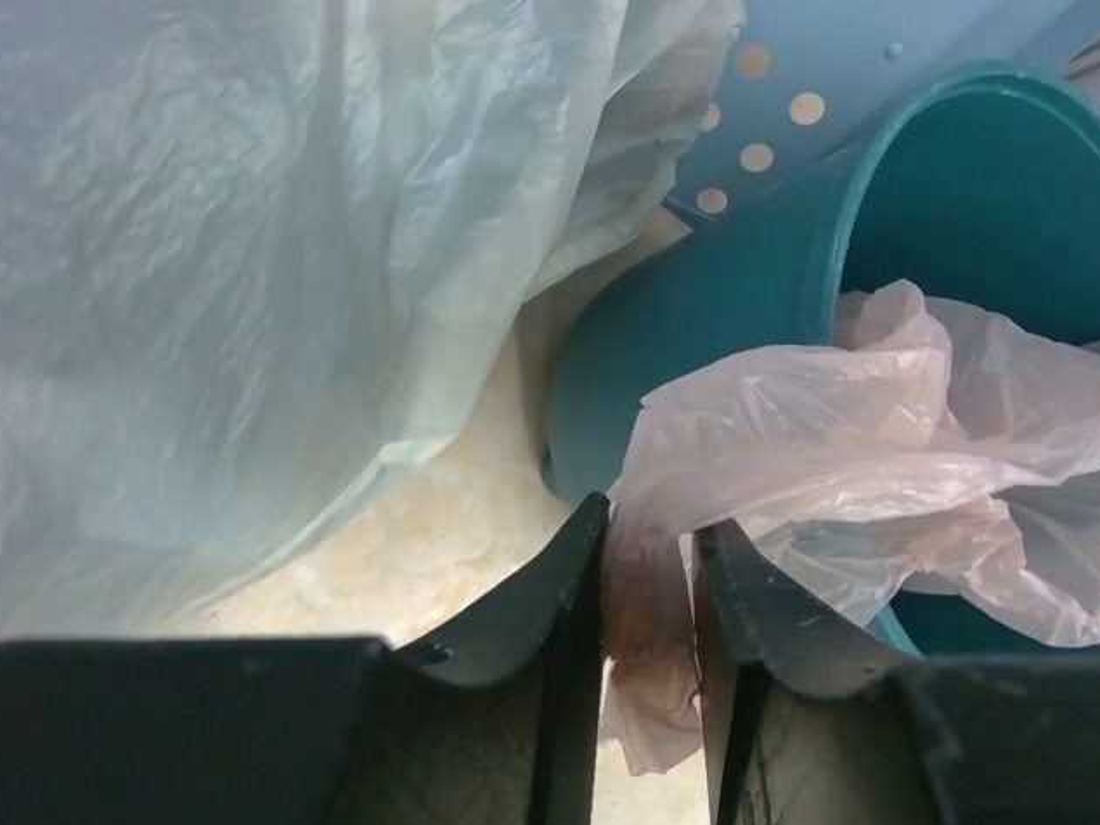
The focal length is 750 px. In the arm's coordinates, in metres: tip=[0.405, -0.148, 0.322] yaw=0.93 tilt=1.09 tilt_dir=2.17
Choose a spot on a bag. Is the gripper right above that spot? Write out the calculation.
Bag: at (861, 454)
Where the gripper would land: (651, 513)
Offset right in the image ≈ 0.042 m
Offset up in the image ≈ 0.012 m
Image right, in the arm's axes = (cos(yaw), sin(yaw)) = (cos(0.93), sin(0.93)) = (0.598, 0.802)
Image up, in the arm's axes = (-sin(yaw), cos(yaw)) = (-0.802, 0.598)
Move = offset right × image right + offset up × image up = 0.042 × (0.598, 0.802) + 0.012 × (-0.802, 0.598) = (0.015, 0.041) m
New position = tip + move = (0.405, -0.148) + (0.015, 0.041) = (0.420, -0.107) m
Distance to move = √(0.015² + 0.041²) = 0.044 m
Lined up (within 0.02 m)? 0.044 ≥ 0.02, so no
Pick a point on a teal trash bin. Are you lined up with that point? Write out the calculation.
Teal trash bin: at (988, 200)
Where the gripper would land: (651, 513)
Offset right in the image ≈ 0.236 m
Offset up in the image ≈ 0.146 m
Image right, in the arm's axes = (cos(yaw), sin(yaw)) = (cos(0.93), sin(0.93)) = (0.598, 0.802)
Image up, in the arm's axes = (-sin(yaw), cos(yaw)) = (-0.802, 0.598)
Move = offset right × image right + offset up × image up = 0.236 × (0.598, 0.802) + 0.146 × (-0.802, 0.598) = (0.024, 0.277) m
New position = tip + move = (0.405, -0.148) + (0.024, 0.277) = (0.429, 0.129) m
Distance to move = √(0.024² + 0.277²) = 0.278 m
Lined up (within 0.02 m)? 0.278 ≥ 0.02, so no
